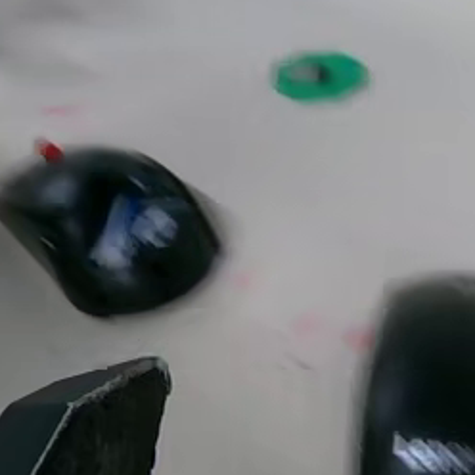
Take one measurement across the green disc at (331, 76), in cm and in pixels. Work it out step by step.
Real size ~ 4.8 cm
Endpoints: (274, 76), (366, 76)
Size in pixels = 366 - 274 = 92 px
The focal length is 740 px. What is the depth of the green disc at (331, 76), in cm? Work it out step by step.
Depth = focal length * real size / size in pixels = 740 * 4.8 / 92 = 38.6 cm
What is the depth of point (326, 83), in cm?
37.1
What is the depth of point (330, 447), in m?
0.22
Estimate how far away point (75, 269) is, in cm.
26.2
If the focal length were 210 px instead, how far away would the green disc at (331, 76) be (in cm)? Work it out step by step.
Depth = focal length * real size / size in pixels = 210 * 4.8 / 92 = 11.0 cm
